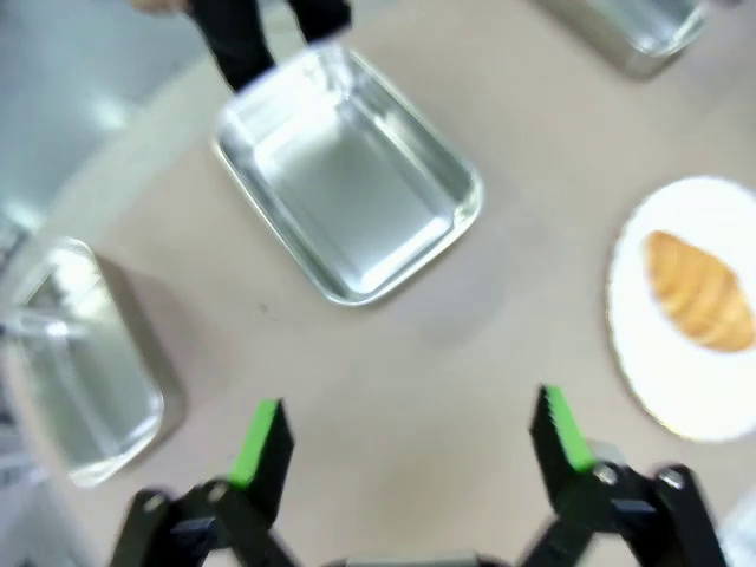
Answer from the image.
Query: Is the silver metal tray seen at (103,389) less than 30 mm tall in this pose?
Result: No
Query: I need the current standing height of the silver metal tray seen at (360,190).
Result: 53 mm
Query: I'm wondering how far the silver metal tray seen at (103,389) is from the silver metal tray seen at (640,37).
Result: 630 mm
